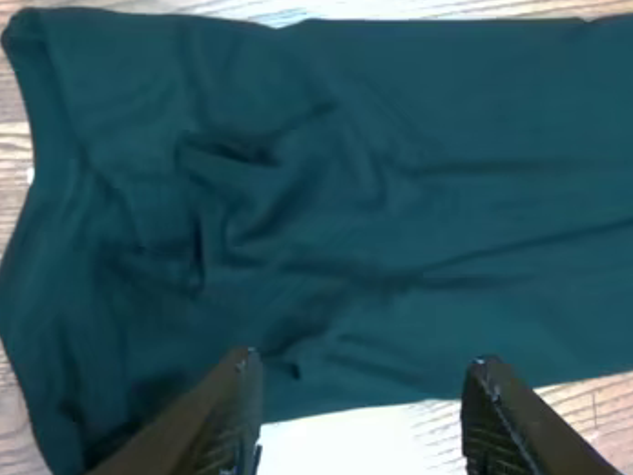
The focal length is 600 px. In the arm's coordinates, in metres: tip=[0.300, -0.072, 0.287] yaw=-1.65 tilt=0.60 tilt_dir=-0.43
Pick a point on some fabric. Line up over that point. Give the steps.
Fabric: pixel (378, 200)
Spot straight below the gripper: (258, 264)
Error right in the image ≈ 0.079 m
Error up in the image ≈ 0.042 m
Image right, in the arm's axes = (cos(yaw), sin(yaw)) = (cos(-1.65), sin(-1.65)) = (-0.079, -0.997)
Image up, in the arm's axes = (-sin(yaw), cos(yaw)) = (0.997, -0.079)
Move = error right * image right + error up * image up = 0.079 * (-0.079, -0.997) + 0.042 * (0.997, -0.079) = (0.036, -0.082) m
New position = tip + move = (0.300, -0.072) + (0.036, -0.082) = (0.336, -0.154) m
Length of the move = sqrt(0.036^2 + (-0.082)^2) = 0.090 m
Lined up to begin with (within 0.02 m)? 0.090 >= 0.02, so no
